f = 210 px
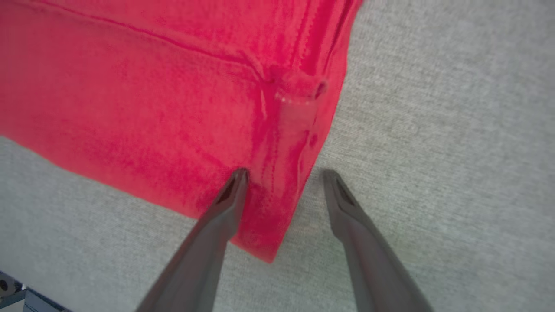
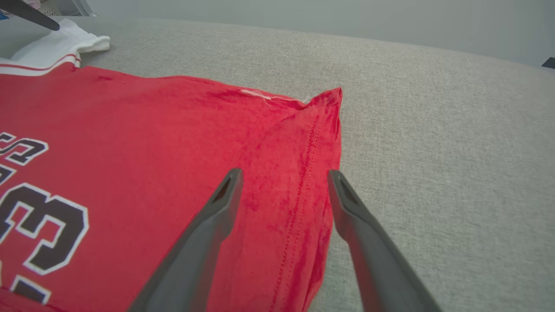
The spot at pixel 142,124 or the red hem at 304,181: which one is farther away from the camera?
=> the spot at pixel 142,124
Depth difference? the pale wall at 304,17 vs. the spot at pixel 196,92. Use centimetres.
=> 26 centimetres
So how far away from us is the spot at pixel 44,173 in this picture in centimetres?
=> 16 centimetres
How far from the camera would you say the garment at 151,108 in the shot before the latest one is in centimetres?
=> 10 centimetres
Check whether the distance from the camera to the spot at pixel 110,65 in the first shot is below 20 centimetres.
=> yes
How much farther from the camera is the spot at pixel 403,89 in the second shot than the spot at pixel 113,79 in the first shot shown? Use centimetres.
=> 11 centimetres
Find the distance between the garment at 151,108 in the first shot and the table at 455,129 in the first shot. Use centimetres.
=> 13 centimetres
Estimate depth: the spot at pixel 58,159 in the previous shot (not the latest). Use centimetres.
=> 11 centimetres
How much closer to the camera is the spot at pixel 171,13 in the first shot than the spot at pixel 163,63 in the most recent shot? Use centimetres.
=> 14 centimetres
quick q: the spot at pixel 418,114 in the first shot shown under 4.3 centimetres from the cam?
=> no
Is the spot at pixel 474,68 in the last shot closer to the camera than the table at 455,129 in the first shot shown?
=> no
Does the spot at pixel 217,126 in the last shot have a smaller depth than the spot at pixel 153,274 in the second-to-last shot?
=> no
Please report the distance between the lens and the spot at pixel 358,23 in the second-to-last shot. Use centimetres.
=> 8 centimetres
